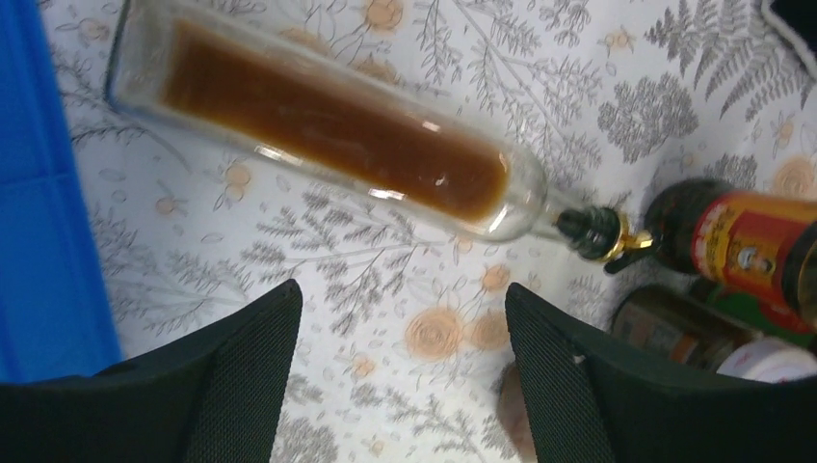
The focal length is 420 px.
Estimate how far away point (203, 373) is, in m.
0.079
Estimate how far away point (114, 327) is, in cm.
23.4
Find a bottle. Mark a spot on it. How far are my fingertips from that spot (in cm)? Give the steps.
Where the fingertips would meet: at (404, 288), depth ≈ 14.9 cm
Bottle: at (208, 76), depth ≈ 21.1 cm
Forward = object depth - fingertip depth = 21.1 - 14.9 = 6.2 cm
Right of the fingertips ≈ -10.2 cm
Down from the fingertips ≈ -10.0 cm
Straight-line distance = sqrt(forward^2 + right^2 + down^2) = sqrt(6.2^2 + (-10.2)^2 + (-10.0)^2) = 15.6 cm
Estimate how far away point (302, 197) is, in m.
0.238
